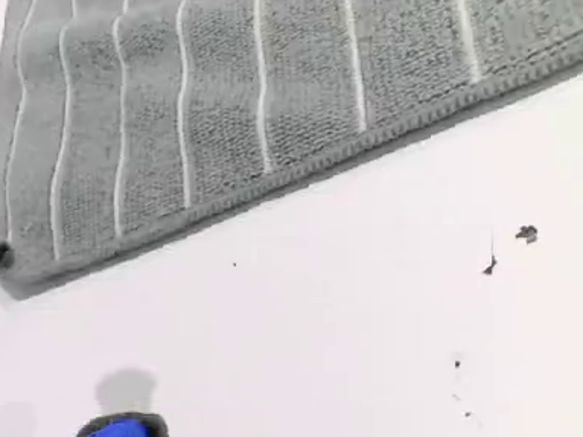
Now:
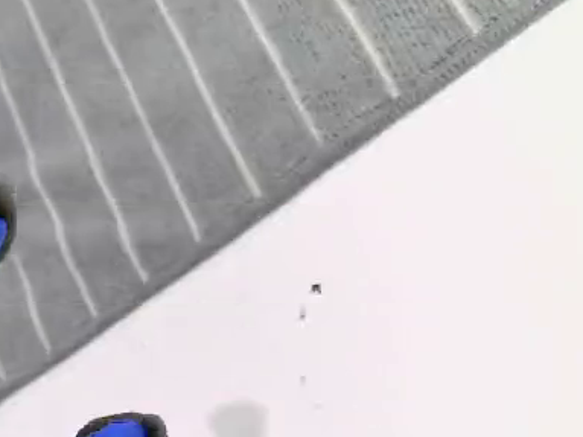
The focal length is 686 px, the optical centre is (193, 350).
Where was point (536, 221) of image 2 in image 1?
out of view
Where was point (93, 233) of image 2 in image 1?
[223, 102]
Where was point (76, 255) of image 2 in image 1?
[193, 126]
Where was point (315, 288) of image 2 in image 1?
[529, 231]
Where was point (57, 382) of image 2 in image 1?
[113, 280]
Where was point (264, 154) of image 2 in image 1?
[503, 24]
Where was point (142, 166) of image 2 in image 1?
[317, 24]
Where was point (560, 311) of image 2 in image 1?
out of view
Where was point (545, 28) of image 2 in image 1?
out of view
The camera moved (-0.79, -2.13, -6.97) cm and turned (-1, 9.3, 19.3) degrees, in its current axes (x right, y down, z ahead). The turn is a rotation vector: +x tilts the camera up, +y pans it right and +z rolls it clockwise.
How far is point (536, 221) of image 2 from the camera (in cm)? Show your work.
In image 1: out of view, so can't triangulate
Depth ≈ 17.8 cm
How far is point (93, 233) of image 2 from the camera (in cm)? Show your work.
In image 1: (223, 102)
Lens distortion: small
Without the rotation = (223, 102) rotated by (1, -9.3, -19.3) degrees = (25, 107)
Disparity in y = 107 - 233 = -126 px
Pixels from centre = 107 - 350 = -243 px
Depth = (focal length · move down - pixels from centre · move ahead) / disparity = (686 · (-2.13) - (-243) · (-6.97)) / (-126) = (-1461.18 - 1693.71) / (-126) = -3154.89 / (-126) = 25.0 cm
